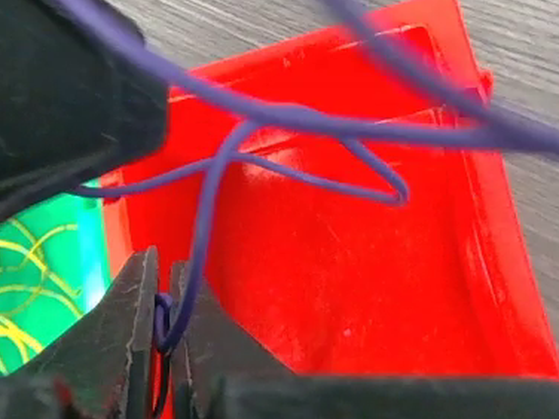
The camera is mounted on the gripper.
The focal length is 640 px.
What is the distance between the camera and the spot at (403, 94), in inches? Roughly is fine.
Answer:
9 in.
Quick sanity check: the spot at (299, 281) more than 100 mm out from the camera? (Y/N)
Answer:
Y
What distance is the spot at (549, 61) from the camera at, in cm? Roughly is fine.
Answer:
The depth is 26 cm.
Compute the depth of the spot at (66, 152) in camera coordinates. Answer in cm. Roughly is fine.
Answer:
8 cm or so.
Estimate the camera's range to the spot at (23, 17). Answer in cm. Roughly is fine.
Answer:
Approximately 7 cm.
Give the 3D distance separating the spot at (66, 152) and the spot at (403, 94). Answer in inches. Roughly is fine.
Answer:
My estimate is 7 in.
